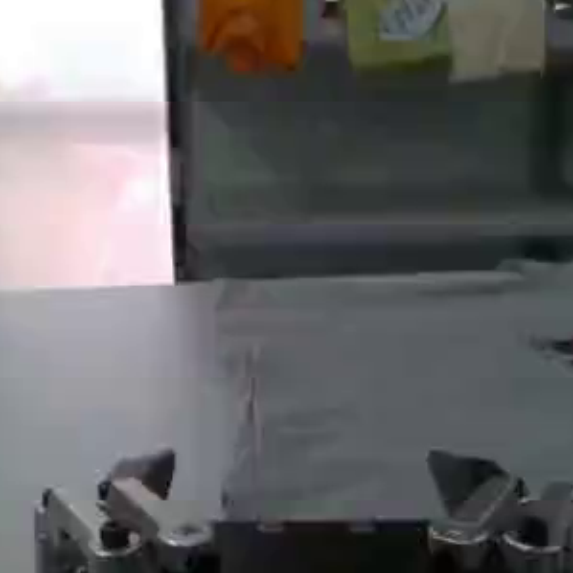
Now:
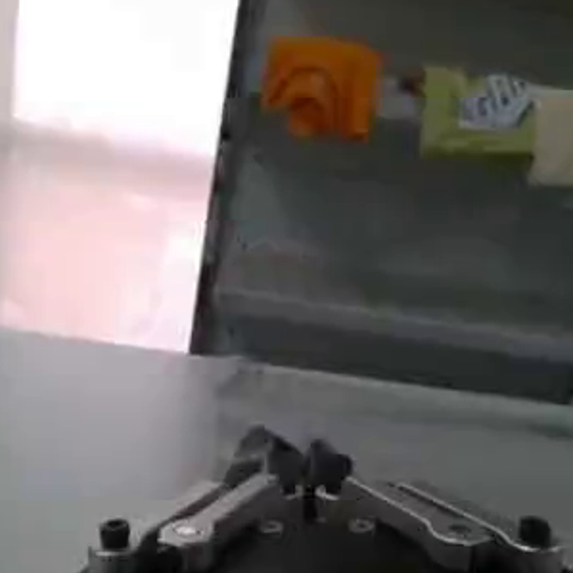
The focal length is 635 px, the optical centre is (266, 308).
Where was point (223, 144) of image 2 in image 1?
[168, 90]
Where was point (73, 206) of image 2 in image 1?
[36, 173]
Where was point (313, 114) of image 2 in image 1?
[247, 52]
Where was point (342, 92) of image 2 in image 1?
[270, 27]
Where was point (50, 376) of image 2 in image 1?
[84, 320]
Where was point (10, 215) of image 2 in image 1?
out of view
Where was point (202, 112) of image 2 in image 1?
[140, 60]
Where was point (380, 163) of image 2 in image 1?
[317, 83]
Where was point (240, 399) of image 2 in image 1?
[234, 310]
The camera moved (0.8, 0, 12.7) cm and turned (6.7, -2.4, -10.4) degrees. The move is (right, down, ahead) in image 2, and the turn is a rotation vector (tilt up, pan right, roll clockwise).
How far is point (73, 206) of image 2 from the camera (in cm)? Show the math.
Match in image 1: (36, 173)
Lens distortion: small
Corrected for the turn = (36, 173) rotated by (-6.7, 2.4, 10.4) degrees = (90, 215)
Parallax in x = 90 - 73 = 17 px
Pixels from centre = 90 - 266 = -176 px
Depth = (focal length · move right - pixels from centre · move ahead) / parallax = (635 · 0.8 - (-176) · 12.7) / 17 = (508 - (-2235.2)) / 17 = 2743.2 / 17 = 161.4 cm
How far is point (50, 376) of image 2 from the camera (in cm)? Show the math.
Match in image 1: (84, 320)
Lens distortion: small
Corrected for the turn = (84, 320) rotated by (-6.7, 2.4, 10.4) degrees = (105, 363)
Parallax in x = 105 - 50 = 55 px
Pixels from centre = 105 - 266 = -161 px
Depth = (focal length · move right - pixels from centre · move ahead) / parallax = (635 · 0.8 - (-161) · 12.7) / 55 = (508 - (-2044.7)) / 55 = 2552.7 / 55 = 46.4 cm
